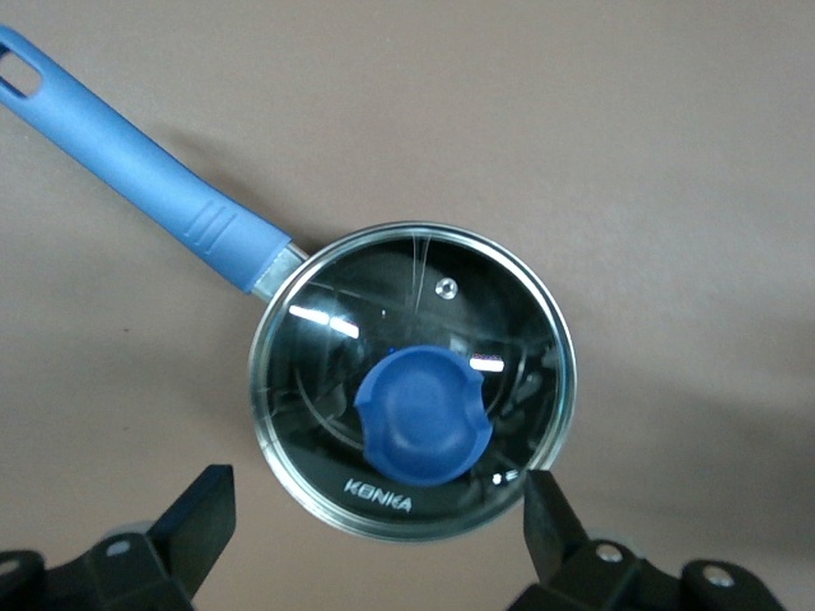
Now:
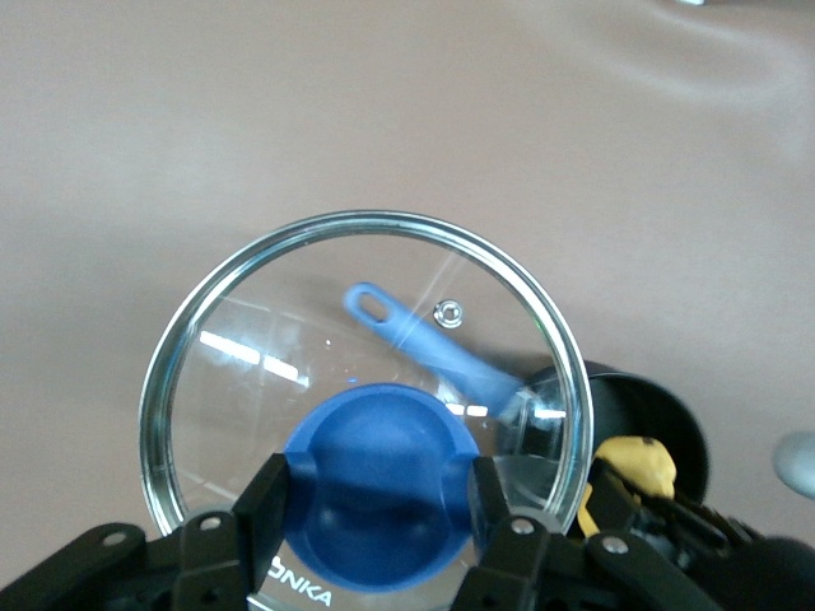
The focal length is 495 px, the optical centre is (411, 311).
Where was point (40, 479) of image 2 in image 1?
out of view
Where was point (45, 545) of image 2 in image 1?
out of view
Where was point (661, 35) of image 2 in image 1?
out of view
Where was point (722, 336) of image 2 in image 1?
[614, 206]
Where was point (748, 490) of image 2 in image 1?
[648, 418]
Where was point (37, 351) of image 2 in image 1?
out of view
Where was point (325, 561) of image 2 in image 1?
moved
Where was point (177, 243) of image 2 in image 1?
out of view
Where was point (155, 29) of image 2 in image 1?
out of view
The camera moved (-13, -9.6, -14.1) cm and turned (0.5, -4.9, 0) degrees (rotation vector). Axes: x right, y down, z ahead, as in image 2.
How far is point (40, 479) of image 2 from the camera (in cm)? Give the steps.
Same point in image 1: out of view, so can't triangulate
Depth by eye ≈ 49.0 cm
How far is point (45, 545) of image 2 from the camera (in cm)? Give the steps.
Same point in image 1: out of view, so can't triangulate
Depth by eye ≈ 49.6 cm
